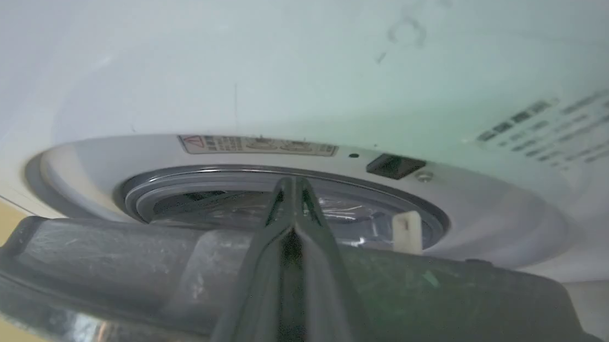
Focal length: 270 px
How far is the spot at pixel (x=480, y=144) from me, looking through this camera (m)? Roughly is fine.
0.09 m
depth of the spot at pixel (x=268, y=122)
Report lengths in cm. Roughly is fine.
9 cm
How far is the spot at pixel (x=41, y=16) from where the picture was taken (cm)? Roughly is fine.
6 cm
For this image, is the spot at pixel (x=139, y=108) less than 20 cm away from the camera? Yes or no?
Yes
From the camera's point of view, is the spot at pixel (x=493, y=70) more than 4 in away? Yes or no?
No
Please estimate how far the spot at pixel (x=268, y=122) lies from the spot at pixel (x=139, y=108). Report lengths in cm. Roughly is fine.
4 cm
